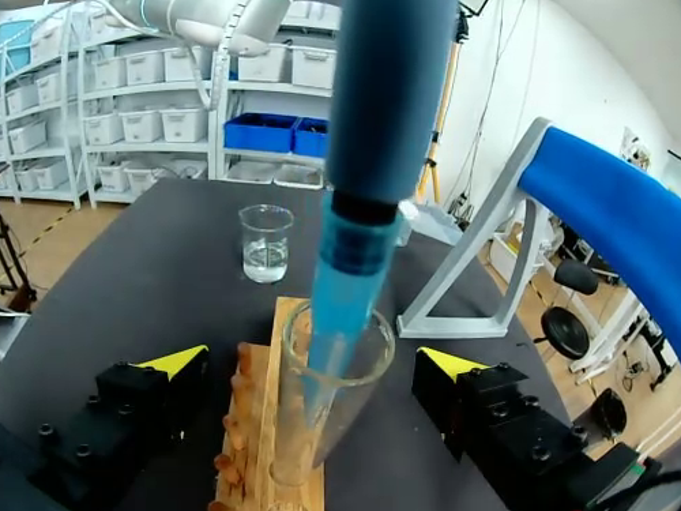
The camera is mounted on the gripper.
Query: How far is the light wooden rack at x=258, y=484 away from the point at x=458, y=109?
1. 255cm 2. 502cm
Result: 1. 255cm
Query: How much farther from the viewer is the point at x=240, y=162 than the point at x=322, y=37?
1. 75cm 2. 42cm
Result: 2. 42cm
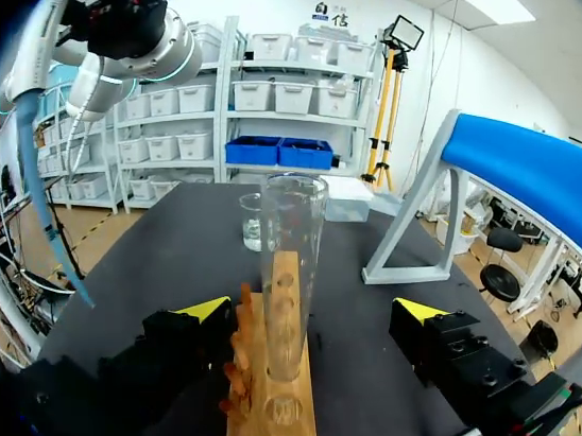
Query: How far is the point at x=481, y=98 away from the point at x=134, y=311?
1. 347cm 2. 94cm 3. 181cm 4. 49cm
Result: 1. 347cm
